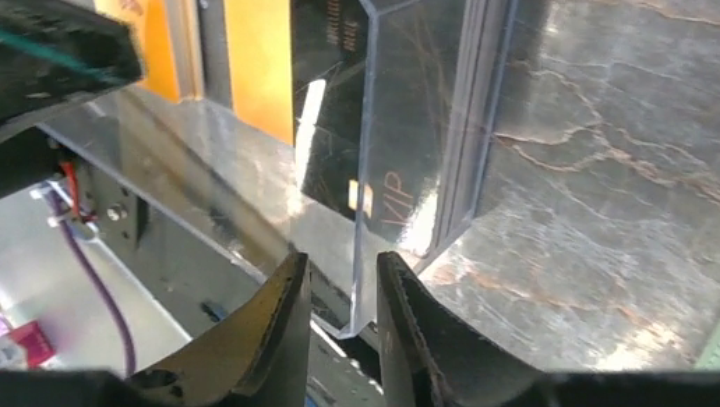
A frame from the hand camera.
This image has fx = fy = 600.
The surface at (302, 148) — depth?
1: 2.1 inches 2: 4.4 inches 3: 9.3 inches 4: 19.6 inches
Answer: 3
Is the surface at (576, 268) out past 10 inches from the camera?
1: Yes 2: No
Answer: 2
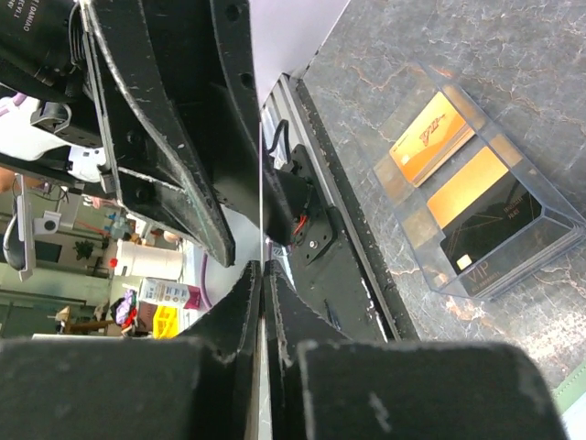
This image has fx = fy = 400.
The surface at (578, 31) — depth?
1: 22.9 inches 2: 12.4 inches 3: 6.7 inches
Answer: 2
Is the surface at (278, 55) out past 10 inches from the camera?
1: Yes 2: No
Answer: 1
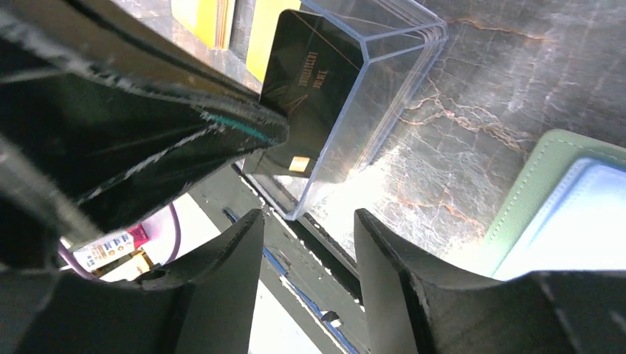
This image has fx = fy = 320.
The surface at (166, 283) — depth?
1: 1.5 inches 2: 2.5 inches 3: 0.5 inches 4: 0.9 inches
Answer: 2
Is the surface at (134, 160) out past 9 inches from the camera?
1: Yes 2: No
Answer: 2
